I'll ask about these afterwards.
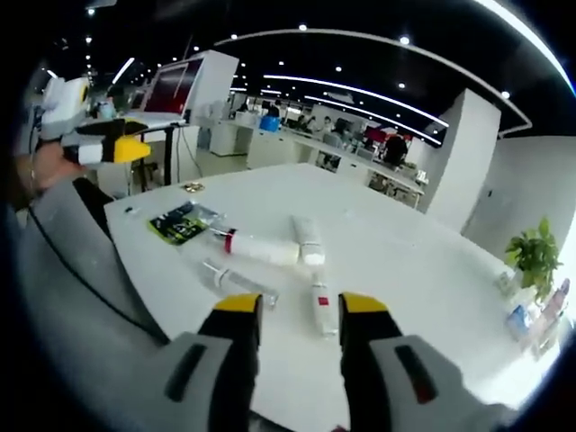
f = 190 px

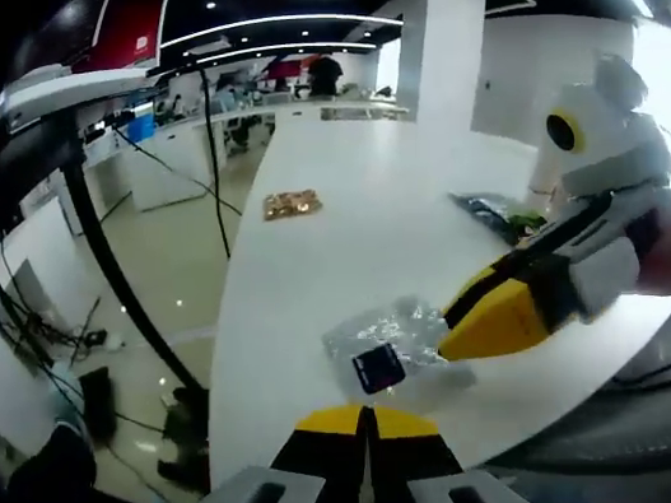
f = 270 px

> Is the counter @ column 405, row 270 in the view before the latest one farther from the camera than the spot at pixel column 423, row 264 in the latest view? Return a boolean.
true
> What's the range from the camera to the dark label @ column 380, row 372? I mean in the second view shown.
0.12 m
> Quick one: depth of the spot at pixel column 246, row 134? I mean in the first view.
3.77 m
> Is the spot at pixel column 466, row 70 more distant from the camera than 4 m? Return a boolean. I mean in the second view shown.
false
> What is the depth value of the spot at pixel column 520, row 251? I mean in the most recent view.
0.12 m
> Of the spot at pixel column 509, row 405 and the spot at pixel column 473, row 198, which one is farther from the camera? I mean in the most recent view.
the spot at pixel column 473, row 198
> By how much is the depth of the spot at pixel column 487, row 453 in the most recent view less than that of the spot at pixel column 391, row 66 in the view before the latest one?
2.30 m
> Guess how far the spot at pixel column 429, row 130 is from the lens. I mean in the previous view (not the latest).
4.34 m
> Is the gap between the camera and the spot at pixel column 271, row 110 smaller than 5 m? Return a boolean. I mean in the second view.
true
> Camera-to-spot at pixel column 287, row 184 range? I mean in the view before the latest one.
0.74 m
